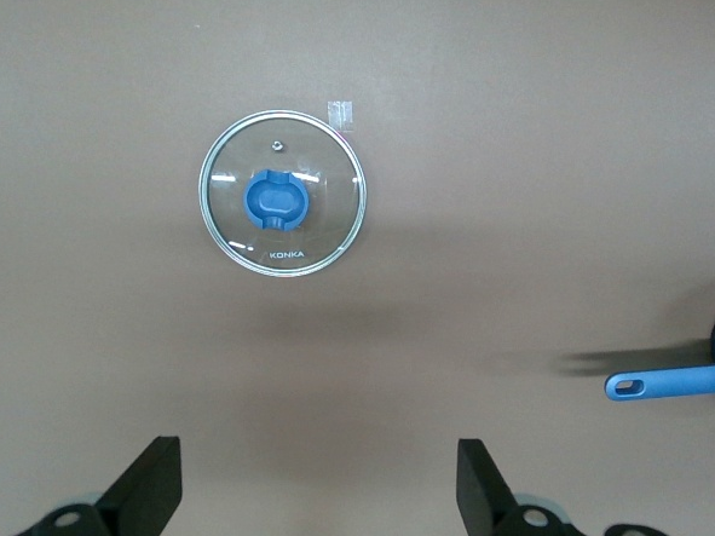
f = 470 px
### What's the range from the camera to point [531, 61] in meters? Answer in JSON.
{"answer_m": 0.465}

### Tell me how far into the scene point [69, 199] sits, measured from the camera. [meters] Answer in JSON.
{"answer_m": 0.480}

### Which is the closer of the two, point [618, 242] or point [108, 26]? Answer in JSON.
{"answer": "point [108, 26]"}

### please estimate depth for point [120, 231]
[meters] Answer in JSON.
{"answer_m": 0.490}

